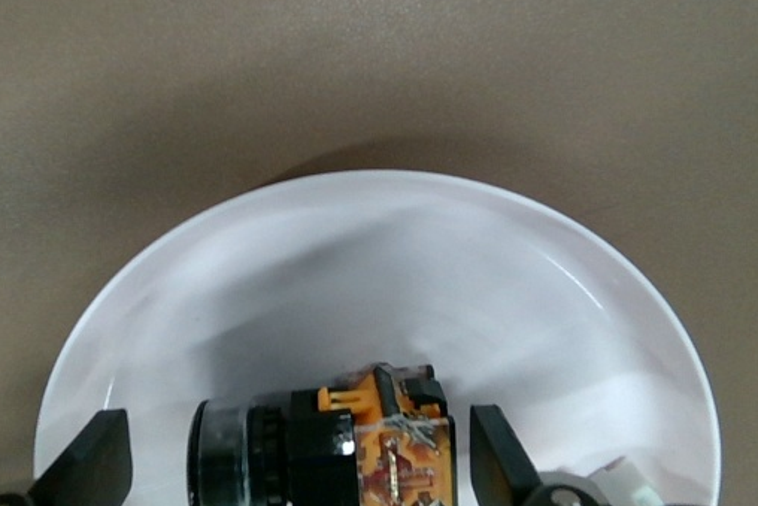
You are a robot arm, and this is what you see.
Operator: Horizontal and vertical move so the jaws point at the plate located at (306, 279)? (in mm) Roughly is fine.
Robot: 2 mm right, then 40 mm up
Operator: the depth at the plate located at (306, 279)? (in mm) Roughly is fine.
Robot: 158 mm
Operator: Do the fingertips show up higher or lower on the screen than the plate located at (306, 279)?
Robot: lower
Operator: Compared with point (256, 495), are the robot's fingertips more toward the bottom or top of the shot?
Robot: top
